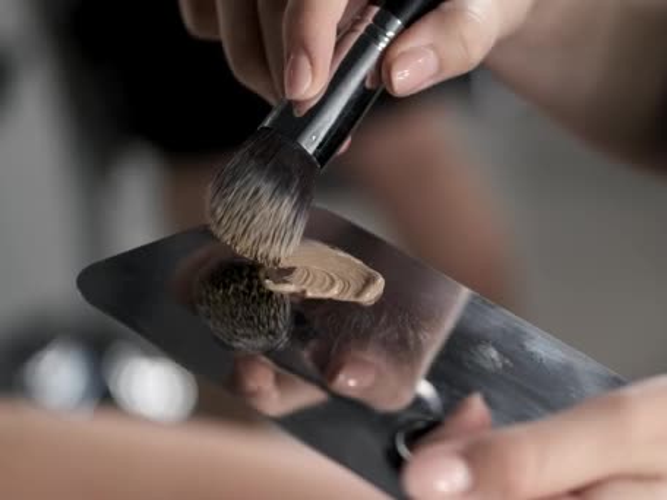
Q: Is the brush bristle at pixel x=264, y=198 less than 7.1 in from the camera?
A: no
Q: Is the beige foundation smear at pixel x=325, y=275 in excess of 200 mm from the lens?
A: yes
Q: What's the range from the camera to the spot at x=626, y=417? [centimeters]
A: 34.0 cm
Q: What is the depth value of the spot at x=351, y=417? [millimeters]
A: 386 mm
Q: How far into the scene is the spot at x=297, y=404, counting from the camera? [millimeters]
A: 390 mm
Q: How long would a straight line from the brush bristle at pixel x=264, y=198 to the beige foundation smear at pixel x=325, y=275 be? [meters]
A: 0.029 m
